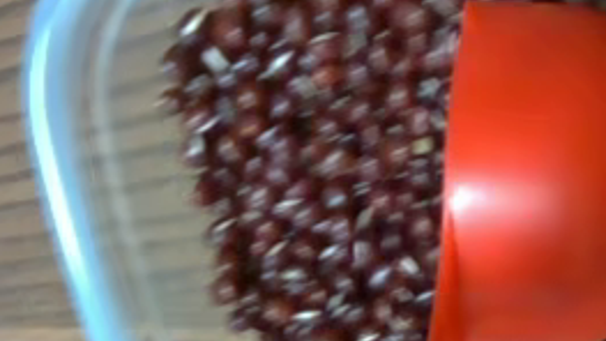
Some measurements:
[request] Is the surface at (418, 150) out past 9 cm from the camera? True or false?
[reply] true
[request] what's the real distance the surface at (418, 150) to the surface at (65, 12)
[reply] 11.6 cm
[request] Depth-wise, the surface at (35, 256) or the surface at (358, 226): which comes first?
[reply] the surface at (358, 226)
[request] How much distance separates the camera from the surface at (279, 44)?
[reply] 15.9 cm
[request] What's the camera's distance to the surface at (100, 21)?
[reply] 22.0 cm
[request] Please tell me the depth of the surface at (173, 275) as seen from the camera.
[reply] 23.2 cm
[request] How far do you reckon the surface at (358, 226) is from the surface at (35, 256)?
[reply] 13.1 cm
